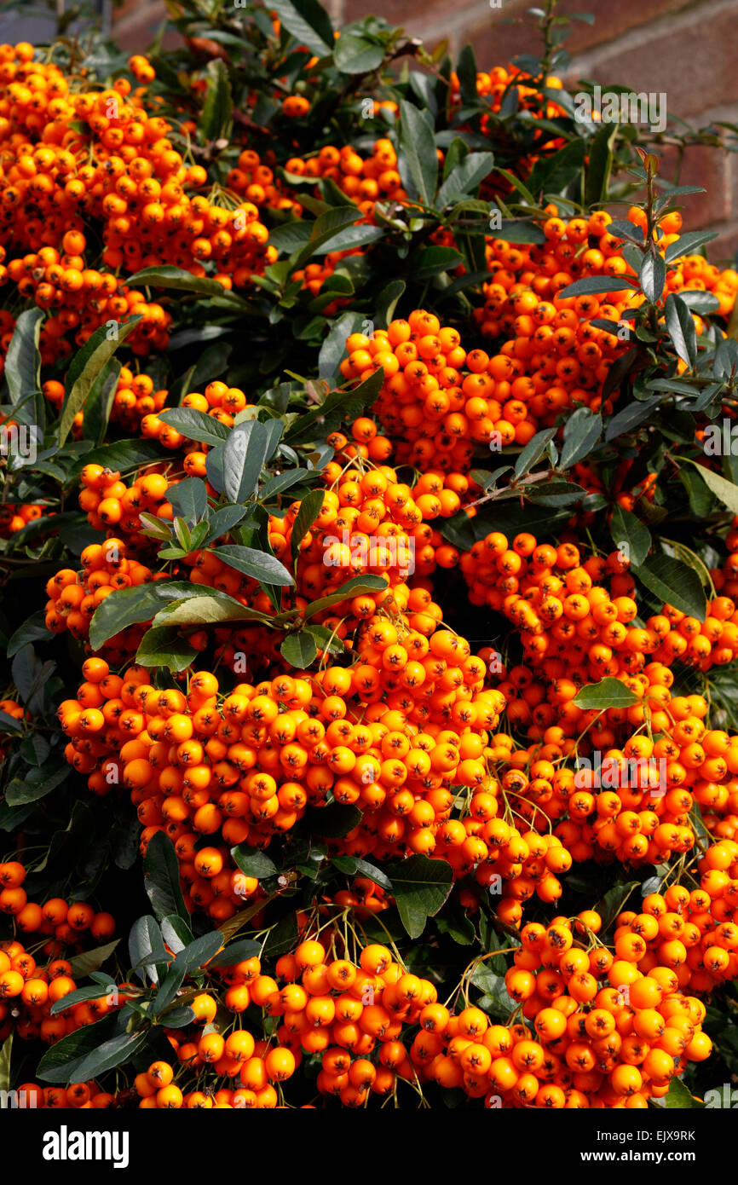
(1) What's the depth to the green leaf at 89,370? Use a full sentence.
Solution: The z-distance from the camera to the green leaf at 89,370 is 42.3 cm.
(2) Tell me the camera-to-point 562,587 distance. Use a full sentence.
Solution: The distance from the camera to point 562,587 is 40.1 cm.
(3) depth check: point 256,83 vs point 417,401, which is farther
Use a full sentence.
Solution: Between point 256,83 and point 417,401, the one lying at greater depth is point 256,83.
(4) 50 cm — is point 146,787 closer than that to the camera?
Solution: Yes
